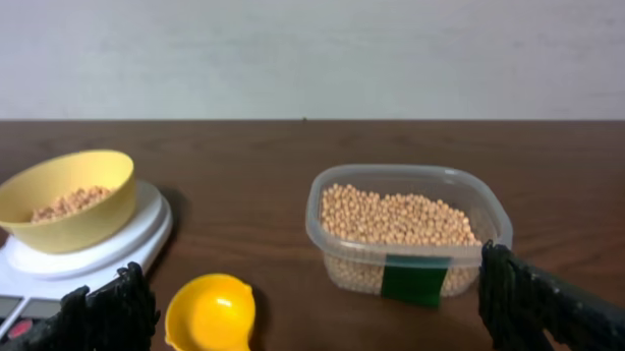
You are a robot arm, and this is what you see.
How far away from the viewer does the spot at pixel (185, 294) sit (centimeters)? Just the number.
25.1

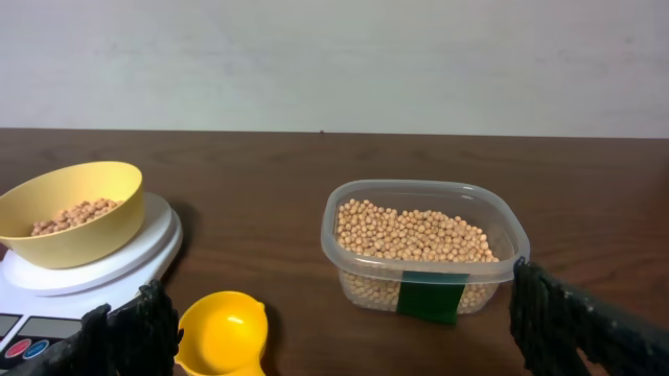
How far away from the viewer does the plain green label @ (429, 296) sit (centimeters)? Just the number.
25.1

